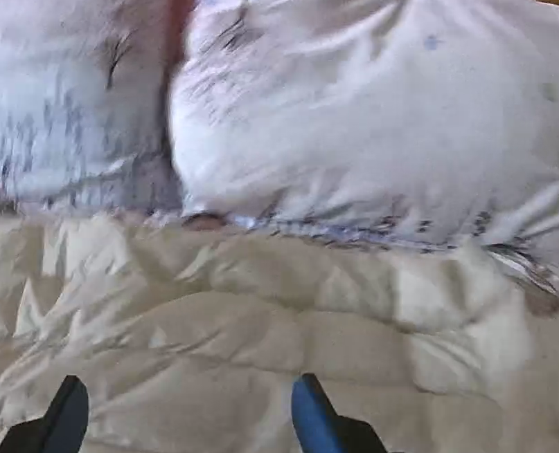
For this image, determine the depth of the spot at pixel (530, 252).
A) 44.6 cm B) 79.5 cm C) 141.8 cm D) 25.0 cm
A)
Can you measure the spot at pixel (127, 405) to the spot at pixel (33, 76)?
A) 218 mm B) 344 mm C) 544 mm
B)
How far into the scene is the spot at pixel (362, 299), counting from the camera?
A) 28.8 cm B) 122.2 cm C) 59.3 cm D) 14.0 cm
A)
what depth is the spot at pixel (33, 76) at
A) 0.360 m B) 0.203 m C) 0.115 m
A)
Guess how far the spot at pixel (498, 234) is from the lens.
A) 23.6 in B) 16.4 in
B)
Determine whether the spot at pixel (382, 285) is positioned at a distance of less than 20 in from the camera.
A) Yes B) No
A)
